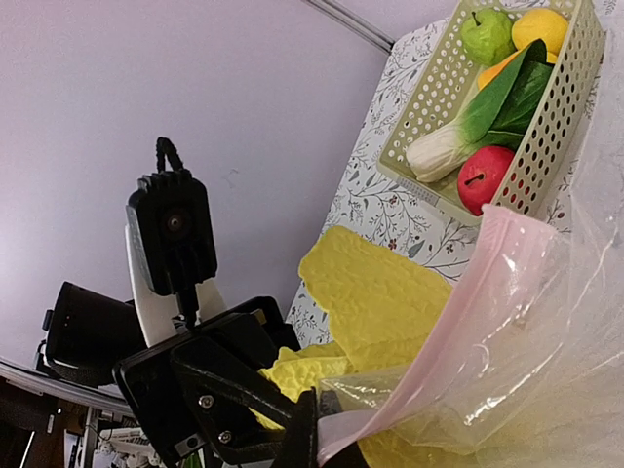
Compare the depth of pixel x=558, y=101 and pixel x=336, y=66; which is closer to the camera? Pixel x=558, y=101.
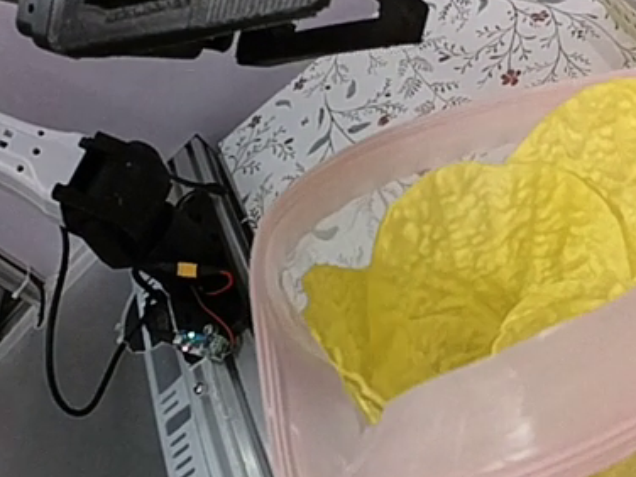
Compare the depth of pixel x=581, y=38 and pixel x=523, y=5; which is closer to the camera? Pixel x=581, y=38.
